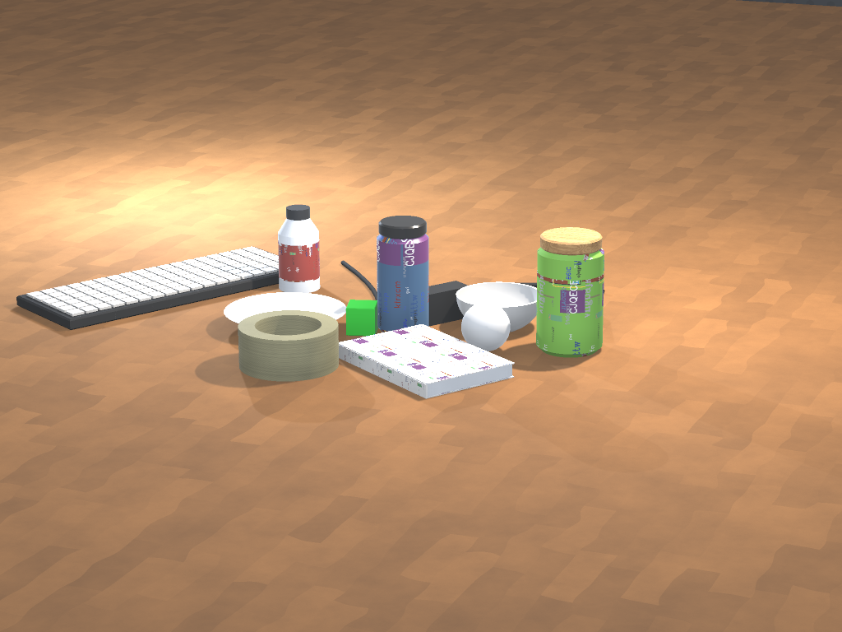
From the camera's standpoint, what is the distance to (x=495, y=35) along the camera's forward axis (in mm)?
4499

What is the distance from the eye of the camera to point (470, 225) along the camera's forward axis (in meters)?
3.05

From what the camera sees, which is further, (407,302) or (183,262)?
(183,262)

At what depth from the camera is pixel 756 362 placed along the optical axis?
2464 mm

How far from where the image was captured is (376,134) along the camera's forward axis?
3.61 m

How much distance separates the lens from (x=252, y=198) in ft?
10.48

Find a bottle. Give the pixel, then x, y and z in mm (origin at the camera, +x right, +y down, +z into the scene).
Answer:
[298, 252], at (-153, -80, 2714)

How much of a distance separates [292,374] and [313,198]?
0.82 metres

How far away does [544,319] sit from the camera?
2.48m

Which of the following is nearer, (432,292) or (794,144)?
(432,292)

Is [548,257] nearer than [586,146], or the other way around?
[548,257]

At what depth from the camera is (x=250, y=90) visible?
13.009 ft

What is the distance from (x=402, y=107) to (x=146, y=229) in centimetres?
89.3

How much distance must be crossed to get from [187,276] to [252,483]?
26.58 inches

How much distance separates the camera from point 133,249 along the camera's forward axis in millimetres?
2930

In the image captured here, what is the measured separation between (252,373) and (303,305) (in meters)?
0.24

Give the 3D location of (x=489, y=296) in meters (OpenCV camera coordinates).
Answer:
(0.084, -0.024, 2.629)

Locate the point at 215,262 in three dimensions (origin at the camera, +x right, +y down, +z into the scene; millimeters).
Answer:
(-268, -69, 2804)
